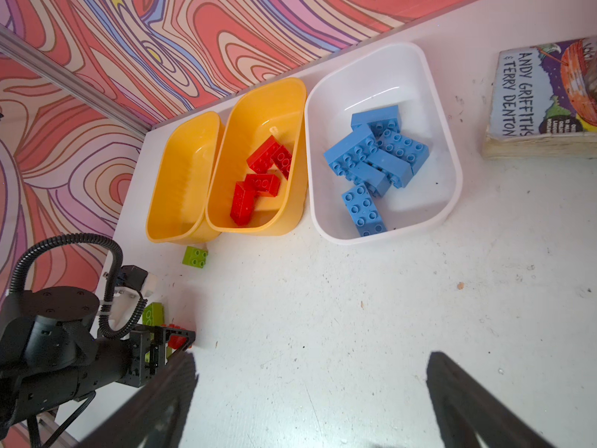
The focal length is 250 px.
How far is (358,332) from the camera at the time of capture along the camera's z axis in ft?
0.991

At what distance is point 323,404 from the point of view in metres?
0.299

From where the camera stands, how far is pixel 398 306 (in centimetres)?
28.7

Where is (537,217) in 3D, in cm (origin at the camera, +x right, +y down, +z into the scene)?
(24.3, -0.6, 24.6)

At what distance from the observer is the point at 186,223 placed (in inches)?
21.19

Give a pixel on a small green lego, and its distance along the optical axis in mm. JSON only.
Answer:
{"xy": [194, 257], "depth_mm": 459}

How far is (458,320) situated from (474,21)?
1.253ft

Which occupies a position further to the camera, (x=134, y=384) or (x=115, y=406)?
(x=115, y=406)

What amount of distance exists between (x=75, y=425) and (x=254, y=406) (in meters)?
0.468

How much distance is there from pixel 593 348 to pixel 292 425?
308 millimetres

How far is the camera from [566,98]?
242mm

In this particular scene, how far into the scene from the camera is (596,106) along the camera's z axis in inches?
8.99

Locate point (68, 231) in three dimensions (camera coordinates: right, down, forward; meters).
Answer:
(-0.587, 0.018, 0.663)

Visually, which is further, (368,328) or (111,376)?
(111,376)

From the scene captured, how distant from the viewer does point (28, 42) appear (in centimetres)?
59.8

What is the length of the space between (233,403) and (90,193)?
66.7 centimetres

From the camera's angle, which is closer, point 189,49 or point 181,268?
point 181,268

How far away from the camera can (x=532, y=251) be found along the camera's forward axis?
0.240 m
